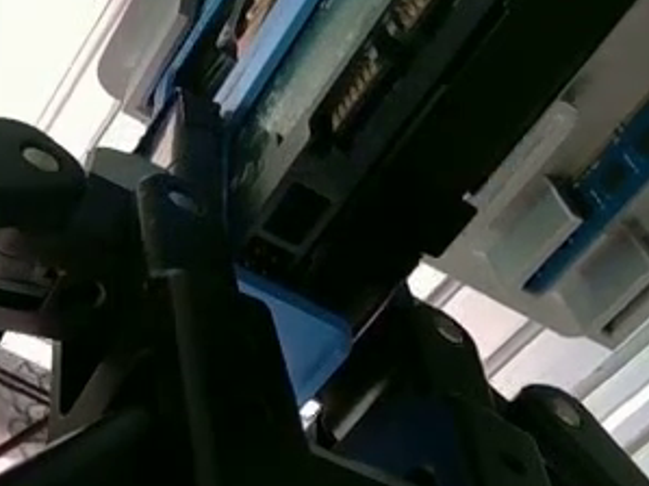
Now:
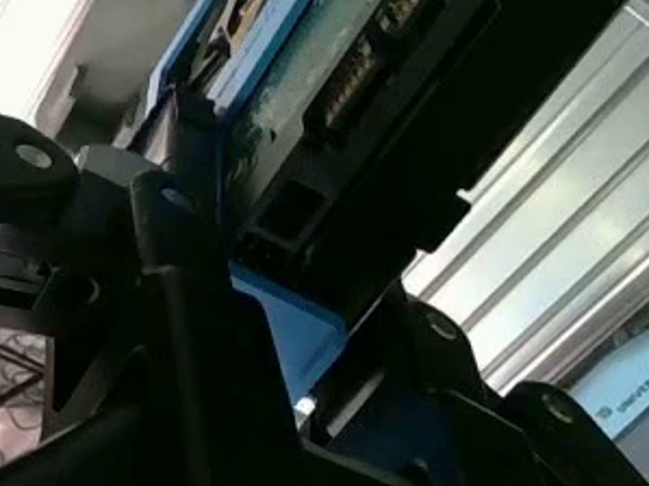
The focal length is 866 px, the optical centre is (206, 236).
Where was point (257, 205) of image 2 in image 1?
moved
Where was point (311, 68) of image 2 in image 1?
moved
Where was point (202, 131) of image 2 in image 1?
moved
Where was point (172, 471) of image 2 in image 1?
on the gripper
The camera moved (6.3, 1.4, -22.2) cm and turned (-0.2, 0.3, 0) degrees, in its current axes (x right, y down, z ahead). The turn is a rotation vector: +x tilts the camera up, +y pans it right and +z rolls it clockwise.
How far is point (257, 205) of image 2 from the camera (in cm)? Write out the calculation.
Match in image 1: it moved, so can't triangulate
Depth ≈ 12.5 cm
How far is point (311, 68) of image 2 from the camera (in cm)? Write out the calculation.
Match in image 1: it moved, so can't triangulate
Depth ≈ 13.1 cm
